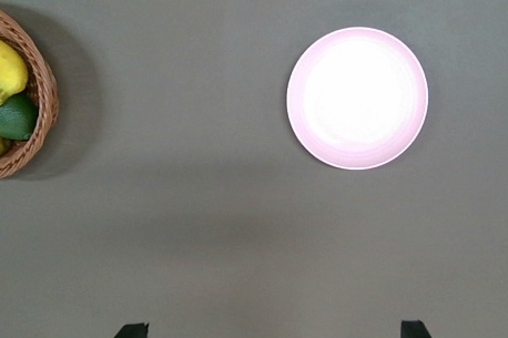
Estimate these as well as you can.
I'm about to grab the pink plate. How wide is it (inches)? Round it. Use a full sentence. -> Side to side, the width of the pink plate is about 8 inches.
